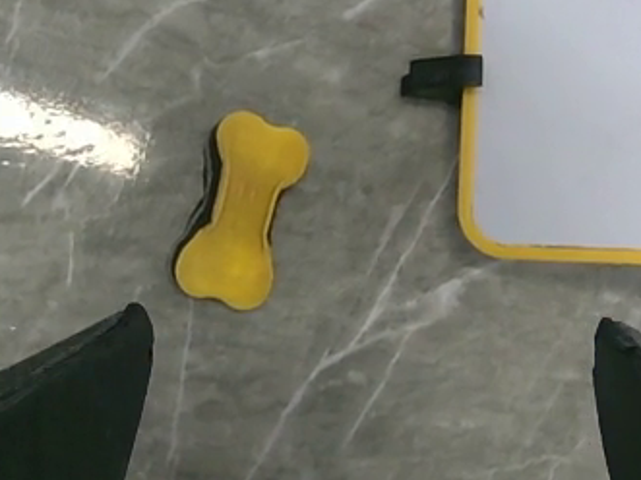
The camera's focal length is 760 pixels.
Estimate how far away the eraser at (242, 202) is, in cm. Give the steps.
True size ≈ 7.1 cm
Opposite edges: (215, 298), (266, 121)
Size in the image = √((266 − 215)² + (298 − 121)²) = 184 px
Depth = focal length × true size / size in the image = 760 × 7.1 / 184 = 29.3 cm
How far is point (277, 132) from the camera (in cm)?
29.7
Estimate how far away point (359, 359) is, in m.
0.330
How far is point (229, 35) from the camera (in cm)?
30.8
